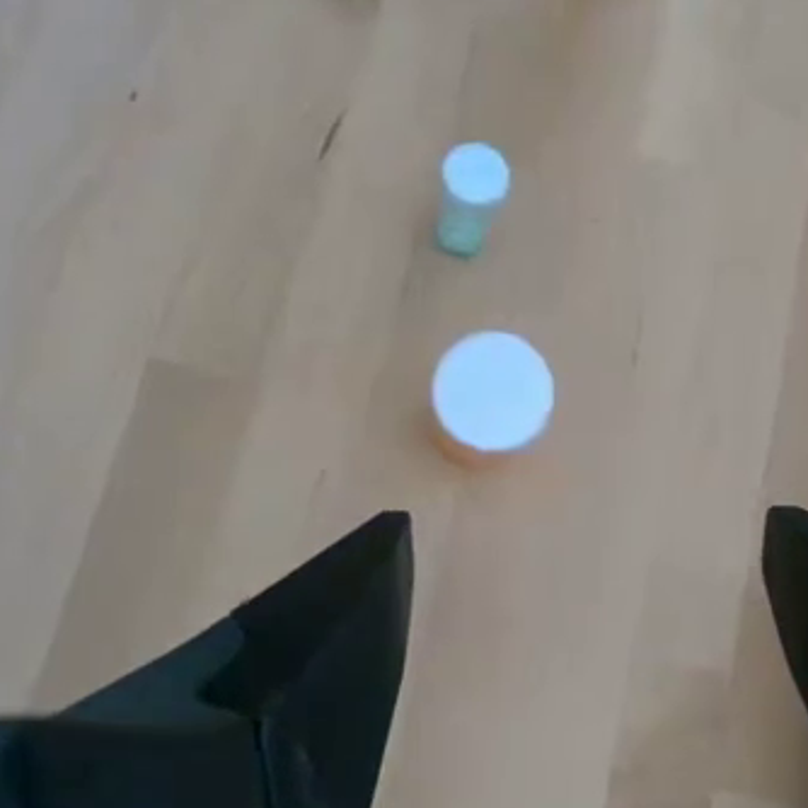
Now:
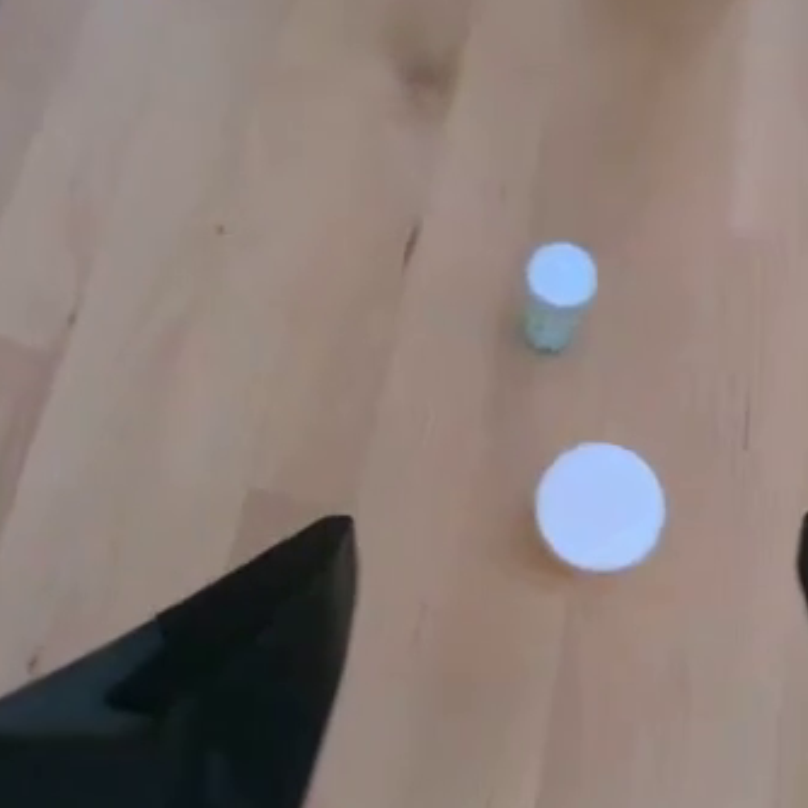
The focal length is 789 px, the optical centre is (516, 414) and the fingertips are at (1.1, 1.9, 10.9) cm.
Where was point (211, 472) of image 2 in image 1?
[112, 341]
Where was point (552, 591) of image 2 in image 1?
[444, 468]
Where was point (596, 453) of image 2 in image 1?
[495, 342]
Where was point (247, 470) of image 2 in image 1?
[149, 342]
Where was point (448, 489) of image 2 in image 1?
[352, 371]
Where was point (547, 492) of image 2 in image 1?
[446, 374]
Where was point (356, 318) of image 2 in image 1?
[272, 197]
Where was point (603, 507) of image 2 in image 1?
[496, 386]
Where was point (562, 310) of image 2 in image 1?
[475, 207]
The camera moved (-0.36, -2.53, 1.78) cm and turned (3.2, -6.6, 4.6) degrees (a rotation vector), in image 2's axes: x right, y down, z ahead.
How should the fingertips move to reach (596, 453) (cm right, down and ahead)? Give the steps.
In image 1: (495, 342)
Lens distortion: small
Without the rotation = (495, 342) rotated by (-3.2, 6.6, -4.6) degrees = (582, 384)
Disparity in y = 384 - 453 = -69 px
Pixels from centre = 384 - 414 = -30 px
Depth = (focal length * move down - pixels from centre * move ahead) / disparity = (789 * (-2.53) - (-30) * 1.78) / (-69) = (-1996.17 - (-53.4)) / (-69) = -1942.77 / (-69) = 28.2 cm
Right of the camera = (x - centre x) * depth / focal length = (596 - 516) * 28.2 / 789 = 2.9 cm
Down from the camera = (y - centre y) * depth / focal length = (453 - 414) * 28.2 / 789 = 1.4 cm
Offset = (right, down, depth) - fingertips = (2.9, 1.4, 28.2) - (1.1, 1.9, 10.9) = (1.8, -0.5, 17.3) cm
Between the fingers? no
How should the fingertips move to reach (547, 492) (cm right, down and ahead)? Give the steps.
In image 1: (446, 374)
Lens distortion: small
Without the rotation = (446, 374) rotated by (-3.2, 6.6, -4.6) degrees = (536, 420)
Disparity in y = 420 - 492 = -72 px
Pixels from centre = 420 - 414 = 6 px
Depth = (focal length * move down - pixels from centre * move ahead) / disparity = (789 * (-2.53) - 6 * 1.78) / (-72) = (-1996.17 - 10.68) / (-72) = -2006.85 / (-72) = 27.9 cm
Right of the camera = (x - centre x) * depth / focal length = (547 - 516) * 27.9 / 789 = 1.1 cm
Down from the camera = (y - centre y) * depth / focal length = (492 - 414) * 27.9 / 789 = 2.8 cm
Offset = (right, down, depth) - fingertips = (1.1, 2.8, 27.9) - (1.1, 1.9, 10.9) = (0.0, 0.9, 17.0) cm
Between the fingers? no
